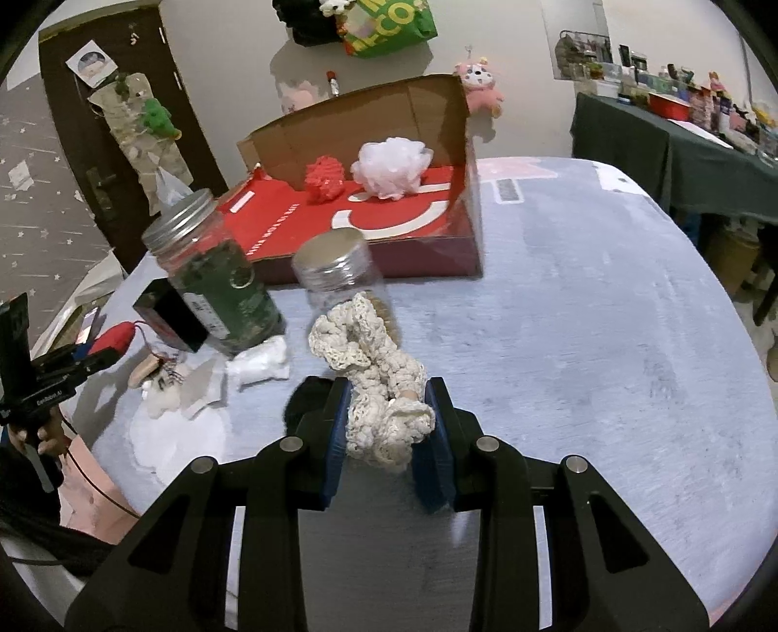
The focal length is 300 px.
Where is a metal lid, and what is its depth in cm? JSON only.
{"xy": [182, 218], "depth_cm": 14.0}
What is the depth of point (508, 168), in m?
0.353
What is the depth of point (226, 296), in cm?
17.9
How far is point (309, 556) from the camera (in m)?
0.107
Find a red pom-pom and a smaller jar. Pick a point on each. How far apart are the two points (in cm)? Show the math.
Red pom-pom: at (325, 176), depth: about 37.5 cm
Smaller jar: at (333, 264), depth: about 14.1 cm
Difference across the image: about 17.0 cm
Depth difference = 37.5 - 14.1 = 23.4 cm
Straight-line distance = sqrt(difference across the image^2 + depth difference^2) = sqrt(17.0^2 + 23.4^2) = 28.9 cm
